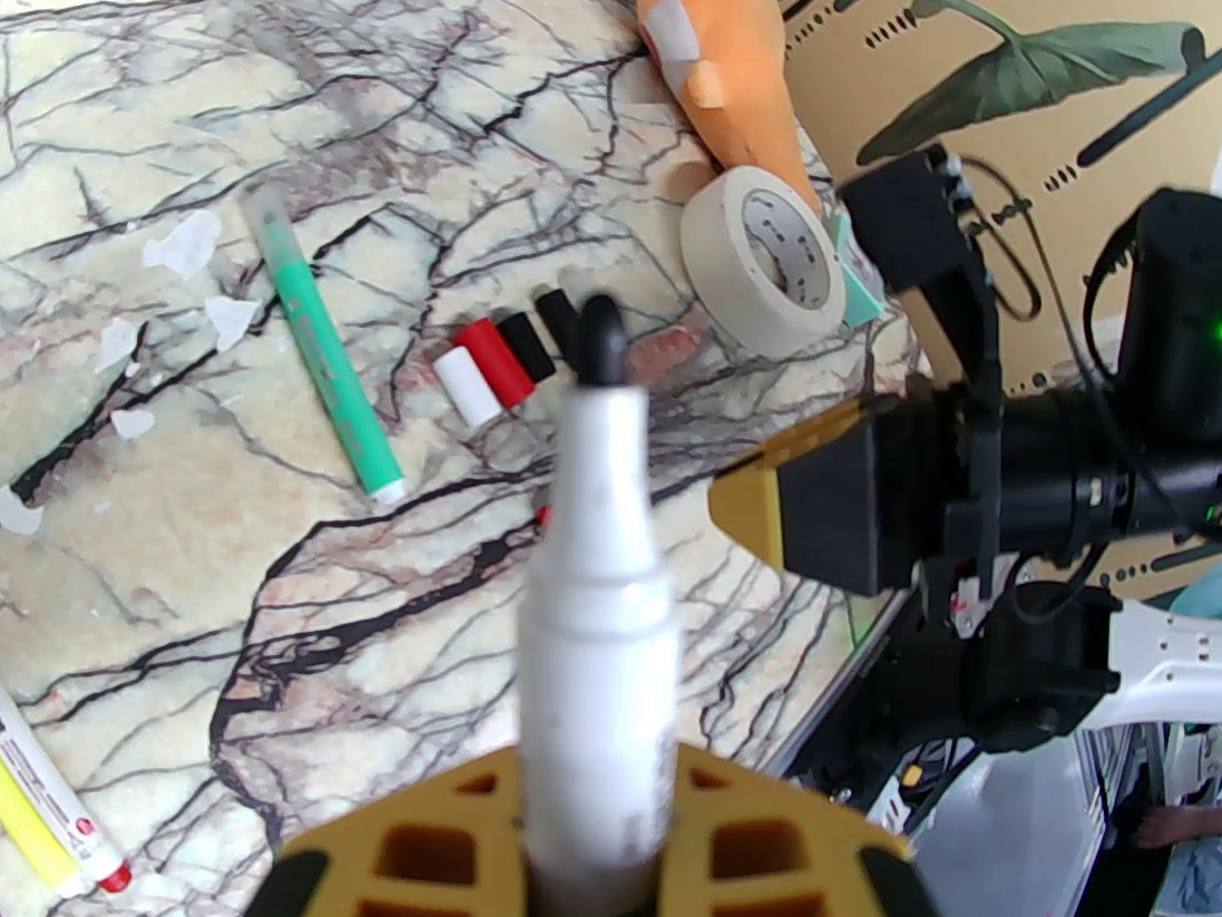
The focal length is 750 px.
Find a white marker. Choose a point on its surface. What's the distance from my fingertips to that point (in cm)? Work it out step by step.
Where the fingertips would meet: pixel (551, 747), depth ≈ 9.2 cm
White marker: pixel (596, 631), depth ≈ 5.4 cm
Ahead = object depth − fingertip depth = 5.4 − 9.2 = -3.8 cm
Right of the fingertips ≈ 0.6 cm
Down from the fingertips ≈ -2.9 cm
Straight-line distance = √(ahead² + right² + down²) = √((-3.8)² + 0.6² + (-2.9)²) = 4.8 cm
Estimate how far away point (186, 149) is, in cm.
25.9
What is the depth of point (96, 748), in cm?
17.5
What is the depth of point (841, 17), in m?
0.578
